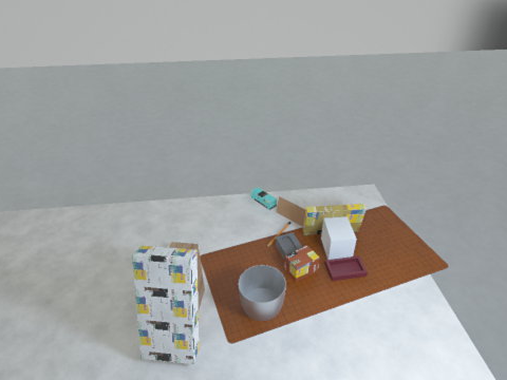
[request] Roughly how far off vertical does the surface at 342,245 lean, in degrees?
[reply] 1
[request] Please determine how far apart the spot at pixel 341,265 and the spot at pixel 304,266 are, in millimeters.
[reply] 129
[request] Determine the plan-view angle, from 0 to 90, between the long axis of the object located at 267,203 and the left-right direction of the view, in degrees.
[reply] 48
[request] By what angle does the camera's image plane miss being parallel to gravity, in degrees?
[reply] 37
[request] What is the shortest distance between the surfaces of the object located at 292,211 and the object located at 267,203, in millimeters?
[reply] 21
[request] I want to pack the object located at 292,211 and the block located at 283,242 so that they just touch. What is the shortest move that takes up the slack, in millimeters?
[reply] 69
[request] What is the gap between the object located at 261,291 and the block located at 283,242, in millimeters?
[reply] 99
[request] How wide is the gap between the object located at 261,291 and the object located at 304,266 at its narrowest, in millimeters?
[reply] 57
